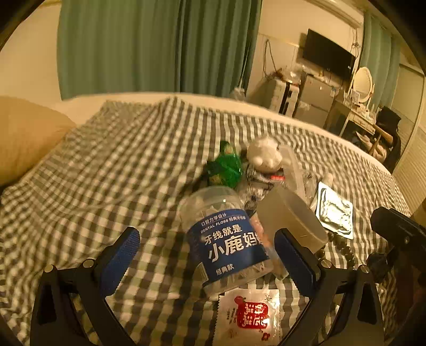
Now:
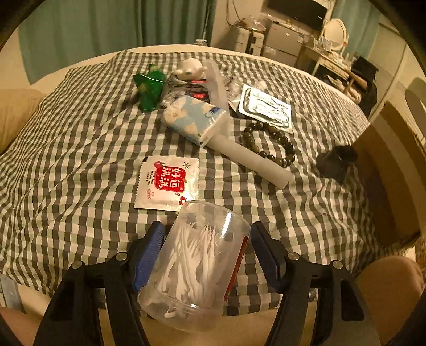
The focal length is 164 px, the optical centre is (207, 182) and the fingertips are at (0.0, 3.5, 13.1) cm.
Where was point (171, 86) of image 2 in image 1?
[248, 180]
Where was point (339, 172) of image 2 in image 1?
[383, 274]
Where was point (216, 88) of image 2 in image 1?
[295, 189]
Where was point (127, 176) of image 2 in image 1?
[199, 306]
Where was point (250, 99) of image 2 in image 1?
[325, 204]
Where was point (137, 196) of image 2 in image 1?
[216, 334]
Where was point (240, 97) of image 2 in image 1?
[317, 201]
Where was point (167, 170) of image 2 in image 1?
[250, 307]
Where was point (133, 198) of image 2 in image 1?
[211, 335]
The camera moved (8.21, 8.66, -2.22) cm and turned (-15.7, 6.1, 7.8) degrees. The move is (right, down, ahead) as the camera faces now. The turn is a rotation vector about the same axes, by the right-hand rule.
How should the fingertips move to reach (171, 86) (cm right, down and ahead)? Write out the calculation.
Same point in image 1: (248, 180)
Lens distortion: too large to triangulate
Depth ≈ 22.0 cm
Right of the camera ≈ -5.5 cm
Down from the camera ≈ -14.9 cm
Offset = (right, down, depth) − fingertips = (-5.5, -14.9, 22.0) − (0.0, 3.5, 13.1) = (-5.5, -18.4, 8.9) cm
Between the fingers? no
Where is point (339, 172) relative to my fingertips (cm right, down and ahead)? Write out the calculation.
Same point in image 1: (383, 274)
Lens distortion: too large to triangulate
Depth ≈ 18.5 cm
Right of the camera ≈ 19.8 cm
Down from the camera ≈ -1.4 cm
Offset = (right, down, depth) − fingertips = (19.8, -1.4, 18.5) − (0.0, 3.5, 13.1) = (19.8, -4.9, 5.4) cm
Between the fingers? no
